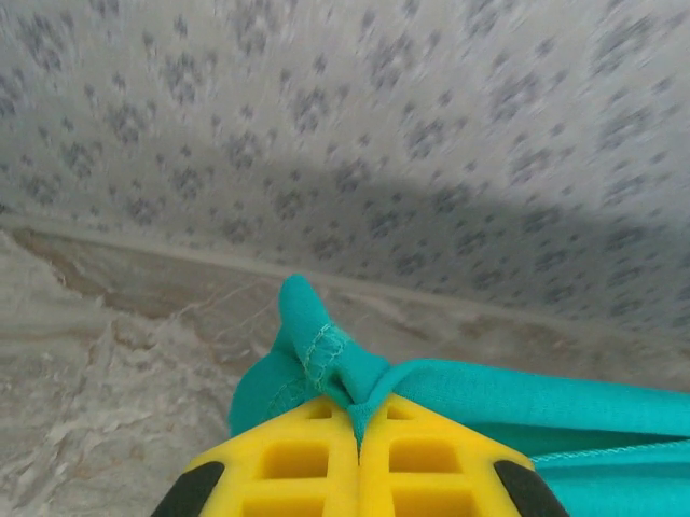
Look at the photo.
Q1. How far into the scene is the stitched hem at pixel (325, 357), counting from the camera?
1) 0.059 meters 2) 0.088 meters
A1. 2

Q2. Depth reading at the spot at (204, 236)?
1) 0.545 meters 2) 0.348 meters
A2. 1

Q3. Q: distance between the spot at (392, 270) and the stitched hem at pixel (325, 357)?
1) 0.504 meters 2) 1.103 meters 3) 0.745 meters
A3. 1

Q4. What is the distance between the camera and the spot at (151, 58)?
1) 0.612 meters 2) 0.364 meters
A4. 2

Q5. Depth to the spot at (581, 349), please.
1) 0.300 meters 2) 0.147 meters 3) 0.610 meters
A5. 3

